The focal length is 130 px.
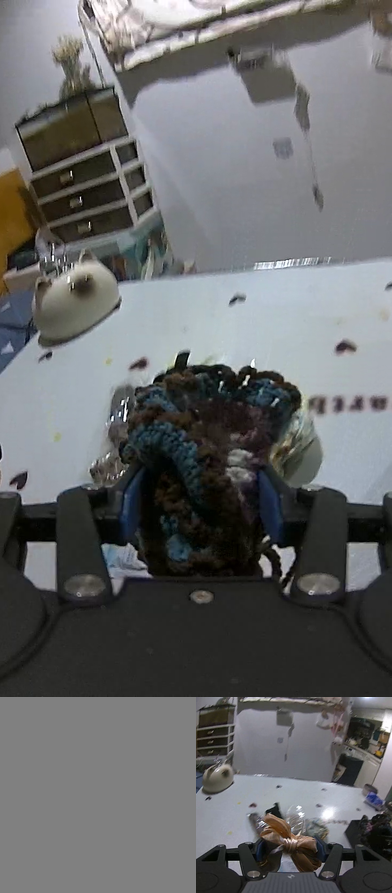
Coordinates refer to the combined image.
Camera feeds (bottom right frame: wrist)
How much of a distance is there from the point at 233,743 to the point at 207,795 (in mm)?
825

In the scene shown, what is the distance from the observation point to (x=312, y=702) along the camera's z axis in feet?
3.070

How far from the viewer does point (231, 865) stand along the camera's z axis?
261 mm

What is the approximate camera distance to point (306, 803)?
56.0 centimetres

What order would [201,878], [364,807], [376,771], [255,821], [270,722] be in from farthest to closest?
[376,771], [270,722], [364,807], [255,821], [201,878]

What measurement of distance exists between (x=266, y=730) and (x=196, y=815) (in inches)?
39.88

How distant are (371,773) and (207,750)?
250.5cm

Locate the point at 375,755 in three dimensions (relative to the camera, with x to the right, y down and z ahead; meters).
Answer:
(1.525, -0.769, 1.917)

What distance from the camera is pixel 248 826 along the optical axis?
0.390 meters

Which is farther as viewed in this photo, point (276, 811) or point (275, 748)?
point (275, 748)

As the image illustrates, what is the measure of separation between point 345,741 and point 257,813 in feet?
10.680

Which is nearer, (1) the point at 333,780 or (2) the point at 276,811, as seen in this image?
(2) the point at 276,811

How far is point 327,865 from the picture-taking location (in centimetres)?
6.4

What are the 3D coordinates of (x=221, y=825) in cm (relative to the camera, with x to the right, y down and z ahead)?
(-24.7, 9.9, 36.4)

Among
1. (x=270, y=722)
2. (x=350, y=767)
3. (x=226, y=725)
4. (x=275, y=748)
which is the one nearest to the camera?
(x=226, y=725)

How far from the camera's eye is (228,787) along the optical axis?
55.6 centimetres

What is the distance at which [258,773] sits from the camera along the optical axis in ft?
4.301

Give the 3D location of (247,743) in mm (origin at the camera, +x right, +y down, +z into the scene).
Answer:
(-459, -532, 1133)

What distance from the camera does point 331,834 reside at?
0.425 metres

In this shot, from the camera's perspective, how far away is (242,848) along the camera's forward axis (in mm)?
86

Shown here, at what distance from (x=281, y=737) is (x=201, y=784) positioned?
84.4 centimetres

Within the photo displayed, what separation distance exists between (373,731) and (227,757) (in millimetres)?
3172
